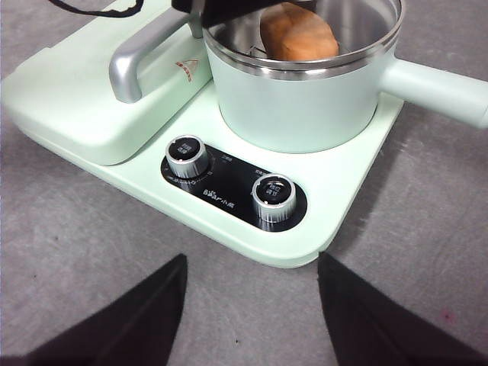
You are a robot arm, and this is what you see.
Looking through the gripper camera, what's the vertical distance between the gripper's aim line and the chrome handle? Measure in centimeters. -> I'd say 6.8cm up.
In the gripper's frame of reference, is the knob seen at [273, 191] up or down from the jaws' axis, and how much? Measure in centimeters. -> Go 2.8cm down.
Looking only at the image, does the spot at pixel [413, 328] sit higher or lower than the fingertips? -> The spot at pixel [413, 328] is lower in the image.
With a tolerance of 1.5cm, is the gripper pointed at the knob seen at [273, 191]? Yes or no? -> No.
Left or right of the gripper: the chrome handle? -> Left, as far as I can tell.
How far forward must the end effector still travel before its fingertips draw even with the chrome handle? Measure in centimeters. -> Around 20.4cm forward.
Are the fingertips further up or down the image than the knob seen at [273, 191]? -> The fingertips are further down in the image.
